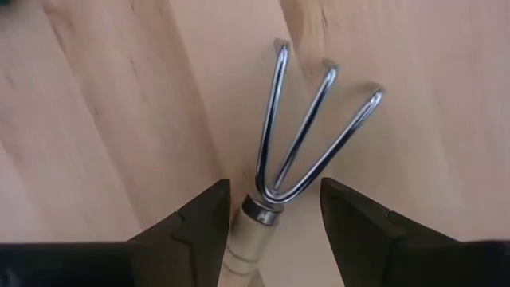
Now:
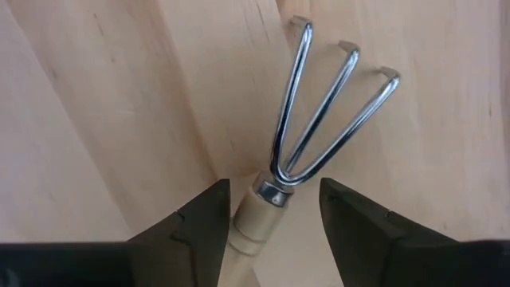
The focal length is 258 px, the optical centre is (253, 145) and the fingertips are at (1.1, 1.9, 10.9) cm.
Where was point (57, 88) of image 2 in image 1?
[98, 123]
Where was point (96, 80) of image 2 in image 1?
[130, 116]
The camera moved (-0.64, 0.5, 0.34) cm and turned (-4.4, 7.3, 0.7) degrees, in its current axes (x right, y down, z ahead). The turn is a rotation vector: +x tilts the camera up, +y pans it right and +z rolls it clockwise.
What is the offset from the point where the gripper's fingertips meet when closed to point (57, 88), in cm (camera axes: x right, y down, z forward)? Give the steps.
Same point in image 1: (98, 123)
Lens distortion: small
Without the rotation = (98, 123) rotated by (4.4, -7.3, -0.7) degrees = (47, 102)
Disparity in y = 102 − 88 = 14 px
Pixels from centre = 102 − 145 = -43 px
Depth = (focal length × move down − pixels from centre × move ahead) / disparity = (258 × 0.5 − (-43) × 0.34) / 14 = (129 − (-14.62)) / 14 = 143.62 / 14 = 10.3 cm
Right of the camera = (x − centre x) × depth / focal length = (57 − 253) × 10.3 / 258 = -7.8 cm
Down from the camera = (y − centre y) × depth / focal length = (88 − 145) × 10.3 / 258 = -2.3 cm
Offset = (right, down, depth) − fingertips = (-7.8, -2.3, 10.3) − (1.1, 1.9, 10.9) = (-8.9, -4.2, -0.6) cm
Between the fingers? no
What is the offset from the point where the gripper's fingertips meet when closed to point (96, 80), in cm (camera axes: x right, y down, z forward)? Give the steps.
Same point in image 1: (130, 116)
Lens distortion: small
Without the rotation = (130, 116) rotated by (4.4, -7.3, -0.7) degrees = (84, 95)
Disparity in y = 95 − 80 = 15 px
Pixels from centre = 95 − 145 = -50 px
Depth = (focal length × move down − pixels from centre × move ahead) / disparity = (258 × 0.5 − (-50) × 0.34) / 15 = (129 − (-17)) / 15 = 146 / 15 = 9.7 cm
Right of the camera = (x − centre x) × depth / focal length = (96 − 253) × 9.7 / 258 = -5.9 cm
Down from the camera = (y − centre y) × depth / focal length = (80 − 145) × 9.7 / 258 = -2.4 cm
Offset = (right, down, depth) − fingertips = (-5.9, -2.4, 9.7) − (1.1, 1.9, 10.9) = (-7.0, -4.3, -1.2) cm
Between the fingers? no
